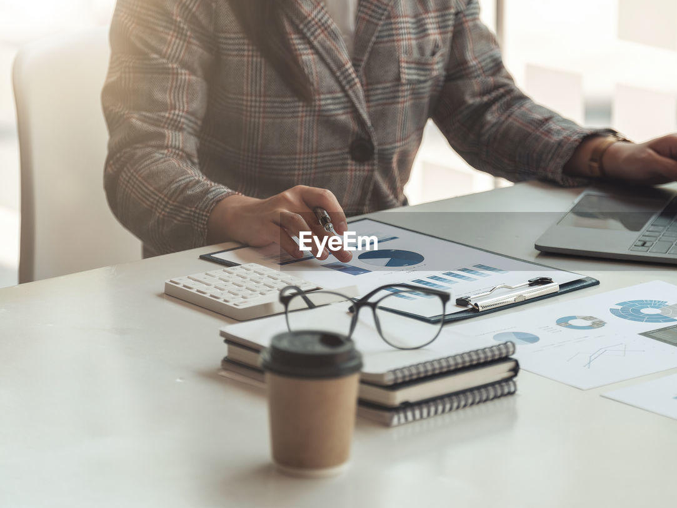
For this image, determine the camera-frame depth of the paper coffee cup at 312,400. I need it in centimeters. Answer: Roughly 83.0 cm
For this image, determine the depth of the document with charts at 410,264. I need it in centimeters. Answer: Roughly 124.8 cm
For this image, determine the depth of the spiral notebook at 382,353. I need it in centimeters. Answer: Roughly 94.5 cm
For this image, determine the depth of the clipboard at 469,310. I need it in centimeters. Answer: Roughly 111.5 cm
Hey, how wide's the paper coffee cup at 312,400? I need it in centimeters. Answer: Roughly 5.5 cm
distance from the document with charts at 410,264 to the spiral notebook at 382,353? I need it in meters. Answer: Roughly 0.310 m
